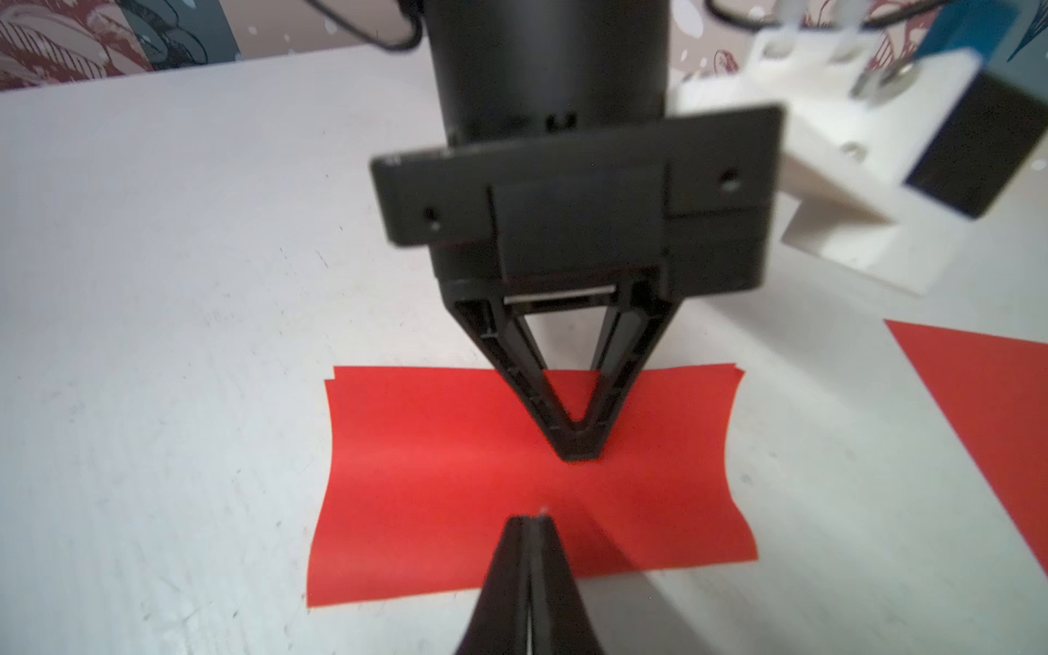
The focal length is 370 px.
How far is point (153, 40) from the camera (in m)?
0.40
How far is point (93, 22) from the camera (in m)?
0.37
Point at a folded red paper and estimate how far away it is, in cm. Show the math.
Position in the image: (419, 482)
Endpoints: (326, 487), (726, 456)
Apparent size = √((726 − 326)² + (487 − 456)²) = 401 px
True size ≈ 15.3 cm
Depth = focal length × true size / apparent size = 370 × 15.3 / 401 = 14.1 cm
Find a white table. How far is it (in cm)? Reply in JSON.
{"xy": [170, 283], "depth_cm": 18.8}
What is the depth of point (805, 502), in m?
0.14
